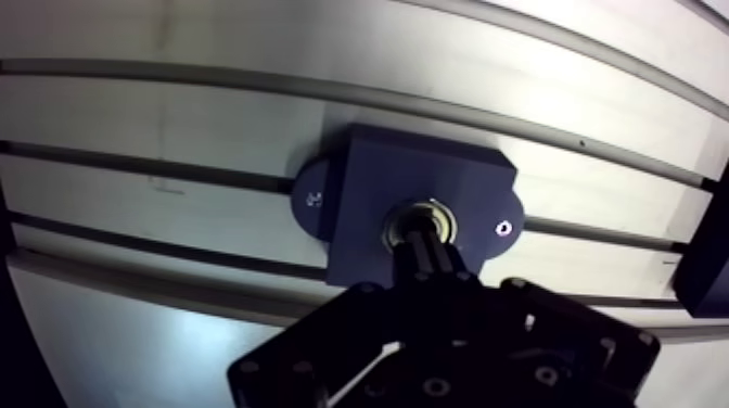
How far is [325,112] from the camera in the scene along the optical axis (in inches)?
7.28

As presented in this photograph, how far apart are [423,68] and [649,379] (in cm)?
33.4

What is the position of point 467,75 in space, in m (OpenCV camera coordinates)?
(0.053, -0.060, 0.176)

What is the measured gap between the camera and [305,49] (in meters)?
0.171

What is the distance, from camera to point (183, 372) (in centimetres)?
25.3

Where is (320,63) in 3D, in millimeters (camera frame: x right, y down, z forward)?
(-12, -63, 174)

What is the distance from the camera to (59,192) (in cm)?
20.3

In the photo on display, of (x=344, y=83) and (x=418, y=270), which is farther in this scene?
(x=344, y=83)

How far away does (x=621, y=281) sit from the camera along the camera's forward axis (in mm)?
235

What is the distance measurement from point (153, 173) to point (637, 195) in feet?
0.900

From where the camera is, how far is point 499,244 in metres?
0.206

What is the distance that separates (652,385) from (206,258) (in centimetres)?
39.0

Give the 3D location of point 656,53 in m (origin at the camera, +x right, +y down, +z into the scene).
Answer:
(0.163, -0.082, 0.165)

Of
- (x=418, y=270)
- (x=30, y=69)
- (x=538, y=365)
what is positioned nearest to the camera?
(x=538, y=365)

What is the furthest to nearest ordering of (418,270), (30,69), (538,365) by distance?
(30,69) > (418,270) > (538,365)

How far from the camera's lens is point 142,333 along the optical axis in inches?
9.28

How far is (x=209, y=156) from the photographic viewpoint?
0.194m

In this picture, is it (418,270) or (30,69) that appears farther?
(30,69)

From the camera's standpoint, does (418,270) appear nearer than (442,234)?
Yes

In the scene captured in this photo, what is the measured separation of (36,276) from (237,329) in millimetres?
144

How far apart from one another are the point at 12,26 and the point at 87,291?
166mm

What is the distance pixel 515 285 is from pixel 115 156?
20.3cm

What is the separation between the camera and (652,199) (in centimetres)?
20.6
